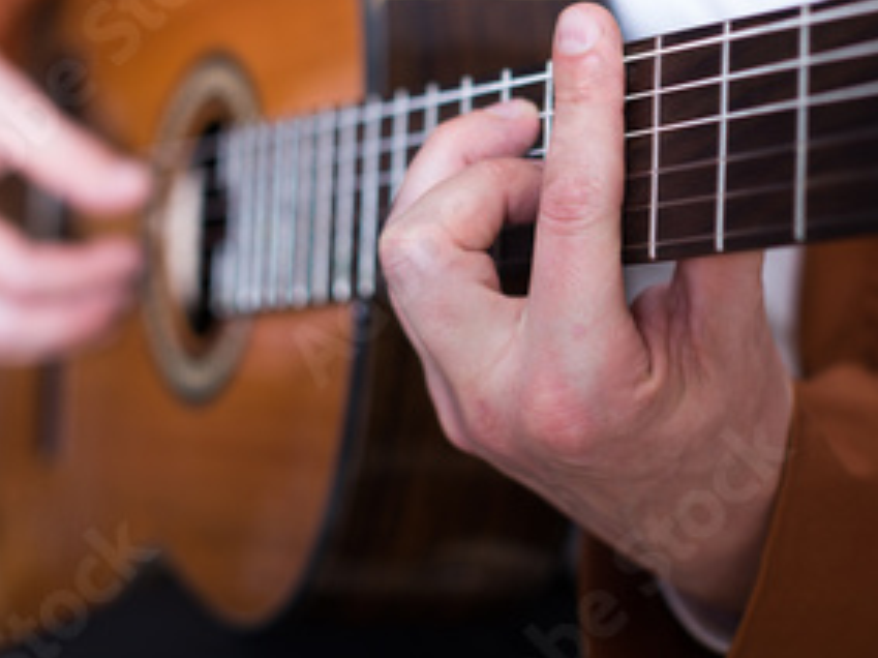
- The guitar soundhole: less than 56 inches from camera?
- Yes
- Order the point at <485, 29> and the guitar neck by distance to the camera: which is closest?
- The guitar neck
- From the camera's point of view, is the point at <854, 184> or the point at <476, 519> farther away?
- The point at <476, 519>
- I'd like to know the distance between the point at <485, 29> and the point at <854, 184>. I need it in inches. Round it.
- 9 inches
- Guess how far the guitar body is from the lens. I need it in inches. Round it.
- 29 inches
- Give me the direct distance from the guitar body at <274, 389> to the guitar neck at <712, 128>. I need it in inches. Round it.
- 11 inches
